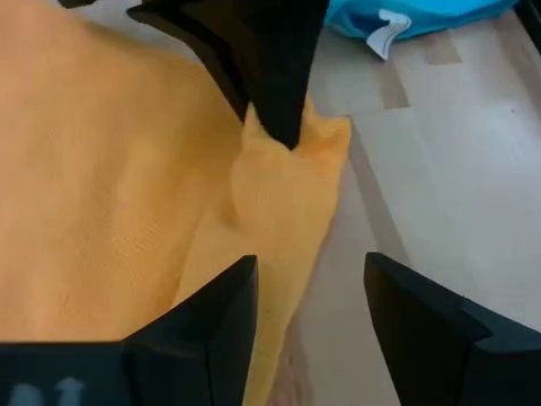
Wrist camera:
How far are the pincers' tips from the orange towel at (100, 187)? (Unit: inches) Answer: 4.3in
